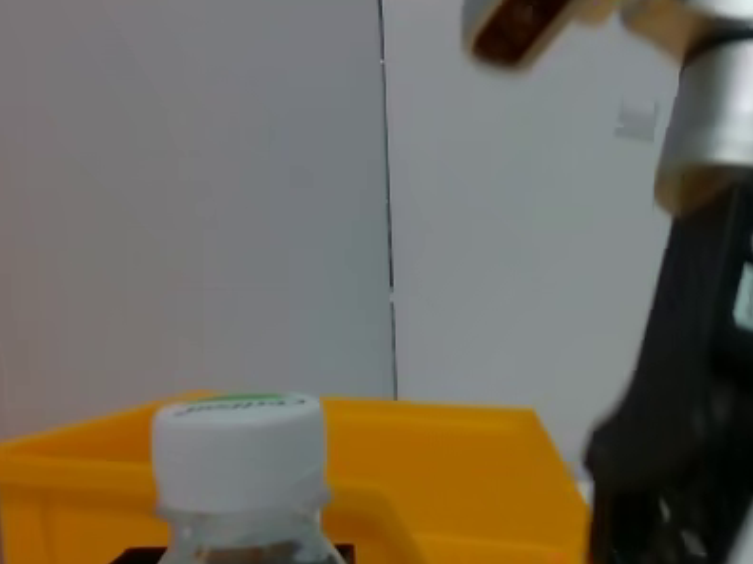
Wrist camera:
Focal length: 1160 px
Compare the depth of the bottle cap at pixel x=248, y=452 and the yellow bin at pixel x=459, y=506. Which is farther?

I think the yellow bin.

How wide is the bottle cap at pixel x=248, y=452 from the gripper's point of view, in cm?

Roughly 3.1 centimeters.

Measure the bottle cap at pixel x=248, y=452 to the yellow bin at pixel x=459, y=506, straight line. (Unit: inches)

Estimated: 12.5 inches.

